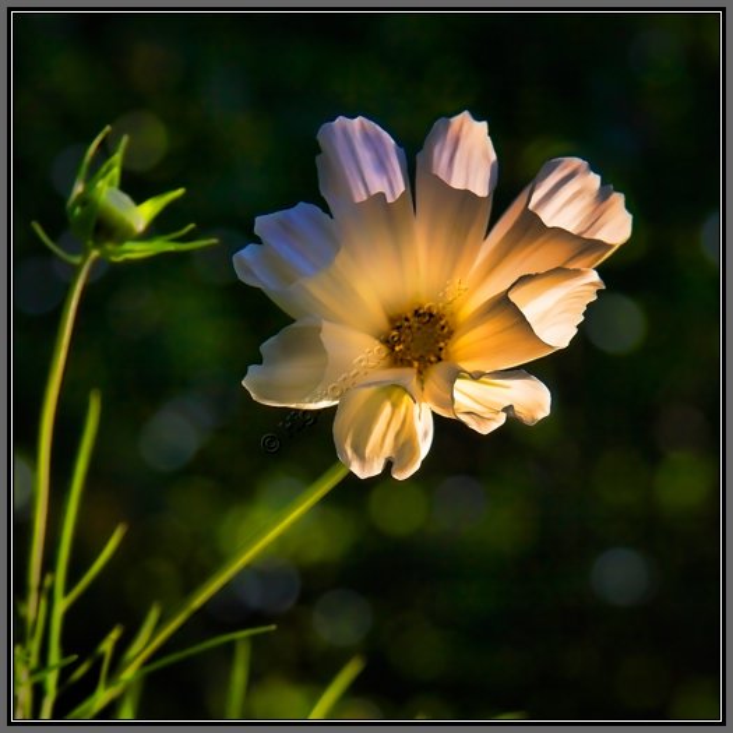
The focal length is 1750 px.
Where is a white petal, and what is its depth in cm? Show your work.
Pixel: (370, 210)
Endpoints: (346, 119), (398, 312)
Apparent size = sqrt((398 - 346)^2 + (312 - 119)^2) = 200 px
True size ≈ 3.4 cm
Distance = focal length * true size / apparent size = 1750 * 3.4 / 200 = 29.8 cm
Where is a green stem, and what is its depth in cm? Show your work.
Pixel: (49, 433)
Endpoints: (27, 634), (88, 252)
Apparent size = sqrt((88 - 27)^2 + (634 - 252)^2) = 387 px
True size ≈ 6.5 cm
Distance = focal length * true size / apparent size = 1750 * 6.5 / 387 = 29.4 cm
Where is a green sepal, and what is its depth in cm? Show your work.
Pixel: (152, 247)
Endpoints: (101, 253), (217, 239)
Apparent size = sqrt((217 - 101)^2 + (253 - 239)^2) = 117 px
True size ≈ 2.1 cm
Distance = focal length * true size / apparent size = 1750 * 2.1 / 117 = 31.4 cm
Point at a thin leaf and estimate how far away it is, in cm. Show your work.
Pixel: (66, 549)
Endpoints: (41, 716), (94, 390)
Apparent size = sqrt((94 - 41)^2 + (716 - 390)^2) = 330 px
True size ≈ 6.1 cm
Distance = focal length * true size / apparent size = 1750 * 6.1 / 330 = 32.3 cm
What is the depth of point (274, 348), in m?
0.289
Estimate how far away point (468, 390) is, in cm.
30.3
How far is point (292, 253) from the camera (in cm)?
29.5
